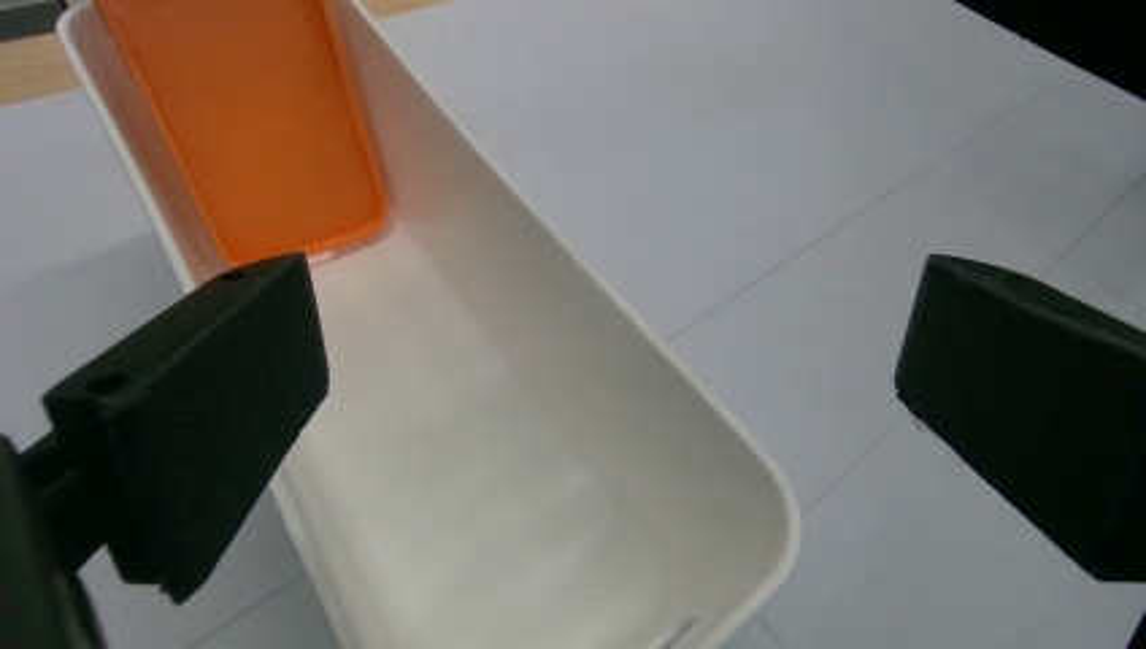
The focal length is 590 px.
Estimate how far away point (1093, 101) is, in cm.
46.5
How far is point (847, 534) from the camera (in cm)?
23.1
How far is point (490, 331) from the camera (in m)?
0.25
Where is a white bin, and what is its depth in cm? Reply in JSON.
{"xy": [536, 504], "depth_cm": 21.8}
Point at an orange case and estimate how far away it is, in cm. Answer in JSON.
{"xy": [233, 60], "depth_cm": 22.7}
